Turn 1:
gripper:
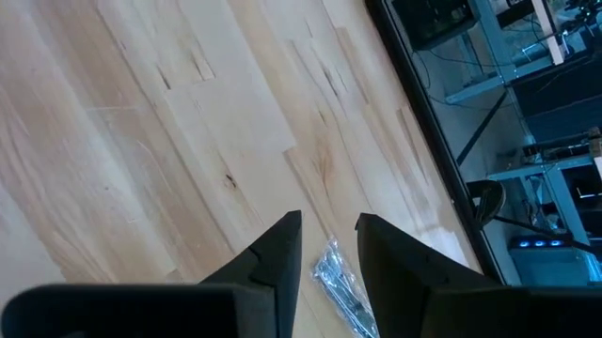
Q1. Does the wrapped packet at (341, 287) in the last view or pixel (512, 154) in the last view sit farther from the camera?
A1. pixel (512, 154) in the last view

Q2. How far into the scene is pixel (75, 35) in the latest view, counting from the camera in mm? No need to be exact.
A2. 167 millimeters

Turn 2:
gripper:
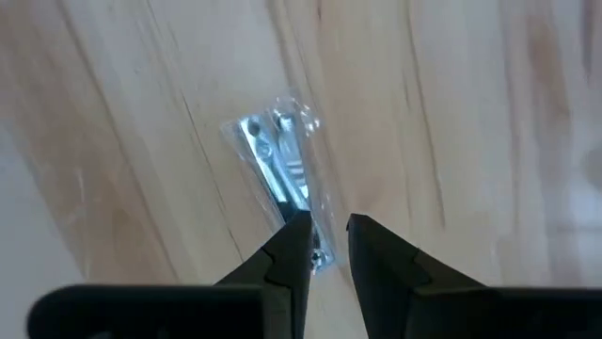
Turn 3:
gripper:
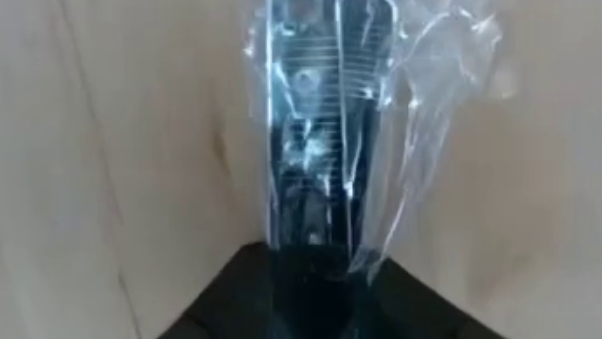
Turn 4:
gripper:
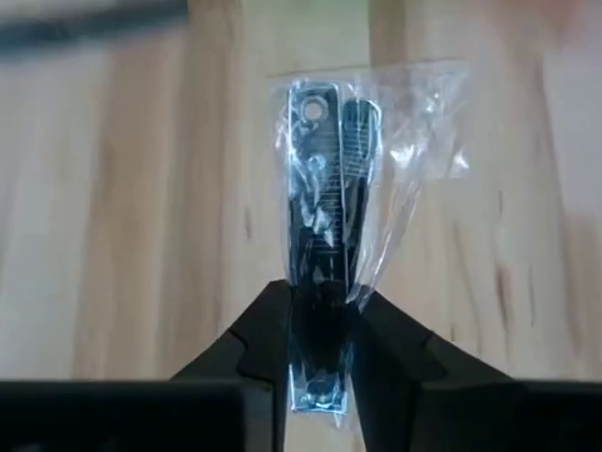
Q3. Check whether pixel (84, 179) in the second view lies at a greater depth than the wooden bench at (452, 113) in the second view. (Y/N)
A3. N

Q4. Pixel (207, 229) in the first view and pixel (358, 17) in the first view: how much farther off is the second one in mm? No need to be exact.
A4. 188 millimeters

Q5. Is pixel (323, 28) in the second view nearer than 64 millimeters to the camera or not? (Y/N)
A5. N

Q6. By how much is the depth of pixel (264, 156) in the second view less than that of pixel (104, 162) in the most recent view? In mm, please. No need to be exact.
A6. 89 millimeters

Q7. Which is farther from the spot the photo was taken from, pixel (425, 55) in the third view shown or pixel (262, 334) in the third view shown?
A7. pixel (425, 55) in the third view shown

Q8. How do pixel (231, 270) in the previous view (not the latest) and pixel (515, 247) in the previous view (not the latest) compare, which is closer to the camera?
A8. pixel (231, 270) in the previous view (not the latest)

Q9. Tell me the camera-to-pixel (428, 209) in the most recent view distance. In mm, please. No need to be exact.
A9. 265 millimeters

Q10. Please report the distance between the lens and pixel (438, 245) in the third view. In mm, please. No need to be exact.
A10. 113 millimeters

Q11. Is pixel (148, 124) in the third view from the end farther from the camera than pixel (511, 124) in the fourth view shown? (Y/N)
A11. N

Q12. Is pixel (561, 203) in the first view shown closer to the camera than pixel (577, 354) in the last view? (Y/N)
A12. N

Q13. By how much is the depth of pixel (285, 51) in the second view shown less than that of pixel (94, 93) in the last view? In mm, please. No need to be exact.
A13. 99 millimeters

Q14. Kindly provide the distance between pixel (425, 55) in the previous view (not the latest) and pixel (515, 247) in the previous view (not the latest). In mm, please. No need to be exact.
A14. 44 millimeters

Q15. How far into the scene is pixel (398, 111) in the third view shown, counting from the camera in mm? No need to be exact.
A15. 101 millimeters

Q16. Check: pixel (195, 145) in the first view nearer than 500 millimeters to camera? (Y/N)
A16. Y

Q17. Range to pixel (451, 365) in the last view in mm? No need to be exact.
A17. 64 millimeters

